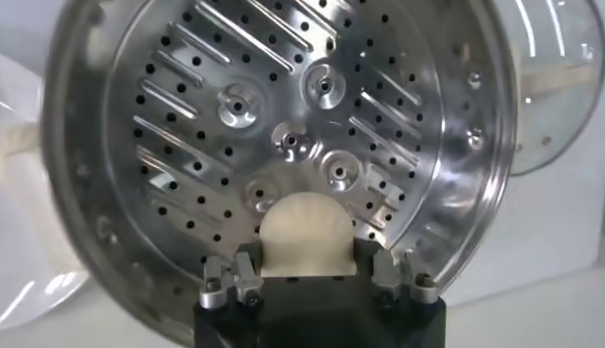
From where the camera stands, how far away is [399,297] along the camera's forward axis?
15.2 centimetres

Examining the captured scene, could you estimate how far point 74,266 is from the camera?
0.660ft

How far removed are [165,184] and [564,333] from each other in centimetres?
78.9

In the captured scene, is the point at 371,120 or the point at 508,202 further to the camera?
the point at 508,202

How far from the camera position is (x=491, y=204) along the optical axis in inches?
9.37

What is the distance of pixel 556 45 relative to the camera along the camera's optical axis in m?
0.471

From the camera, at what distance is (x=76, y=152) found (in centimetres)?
18.8

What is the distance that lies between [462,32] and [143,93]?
0.778 feet

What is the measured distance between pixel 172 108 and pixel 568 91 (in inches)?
22.78

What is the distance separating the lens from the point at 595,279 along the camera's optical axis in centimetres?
61.4

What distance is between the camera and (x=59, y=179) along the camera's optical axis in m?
0.171

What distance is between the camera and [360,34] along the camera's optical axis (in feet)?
0.848

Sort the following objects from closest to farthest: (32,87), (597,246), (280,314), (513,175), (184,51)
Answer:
1. (280,314)
2. (184,51)
3. (32,87)
4. (513,175)
5. (597,246)

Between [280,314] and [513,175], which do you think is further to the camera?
[513,175]

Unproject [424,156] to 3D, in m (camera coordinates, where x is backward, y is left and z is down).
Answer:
(-0.290, -0.110, -0.015)

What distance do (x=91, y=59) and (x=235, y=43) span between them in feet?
0.314

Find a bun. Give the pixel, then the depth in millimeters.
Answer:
(308, 235), 220 millimeters

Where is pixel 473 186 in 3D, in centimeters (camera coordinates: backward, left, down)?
(-25.4, -13.5, 1.0)
